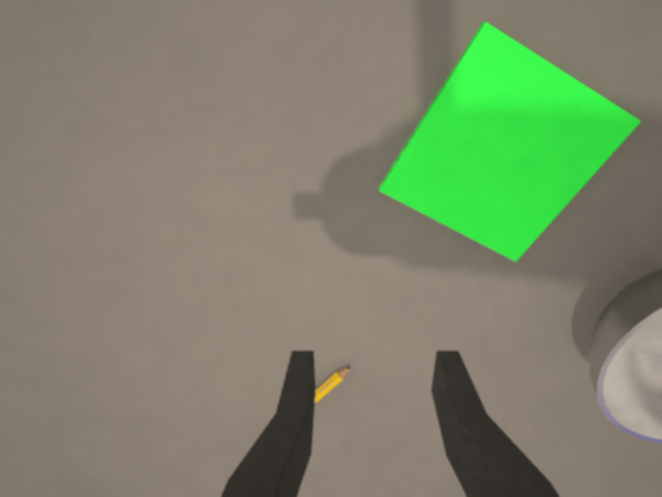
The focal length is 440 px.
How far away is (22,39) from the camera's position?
203mm

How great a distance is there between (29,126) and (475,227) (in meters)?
0.24

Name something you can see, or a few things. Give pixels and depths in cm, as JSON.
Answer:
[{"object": "tile", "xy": [505, 145], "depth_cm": 21.1}]

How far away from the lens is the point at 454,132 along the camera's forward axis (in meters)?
0.21

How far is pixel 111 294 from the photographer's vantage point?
10.89 inches

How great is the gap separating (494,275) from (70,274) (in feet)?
0.84

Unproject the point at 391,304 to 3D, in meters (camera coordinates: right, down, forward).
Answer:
(0.037, 0.034, 0.269)

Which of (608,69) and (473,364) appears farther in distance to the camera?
(473,364)

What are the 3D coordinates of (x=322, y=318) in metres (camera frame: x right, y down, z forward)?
(-0.006, 0.044, 0.278)

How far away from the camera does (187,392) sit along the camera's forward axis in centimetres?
31.9

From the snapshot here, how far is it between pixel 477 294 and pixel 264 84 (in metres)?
0.17

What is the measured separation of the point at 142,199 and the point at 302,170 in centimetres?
9.1

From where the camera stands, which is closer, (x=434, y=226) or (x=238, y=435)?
(x=434, y=226)

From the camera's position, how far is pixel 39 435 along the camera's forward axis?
35.3 cm

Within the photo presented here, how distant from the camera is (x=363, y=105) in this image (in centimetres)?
21.0

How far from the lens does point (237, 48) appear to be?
20.0 cm

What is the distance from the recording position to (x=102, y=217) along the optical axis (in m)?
0.25

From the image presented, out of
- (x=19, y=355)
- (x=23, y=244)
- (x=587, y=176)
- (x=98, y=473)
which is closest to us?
(x=587, y=176)
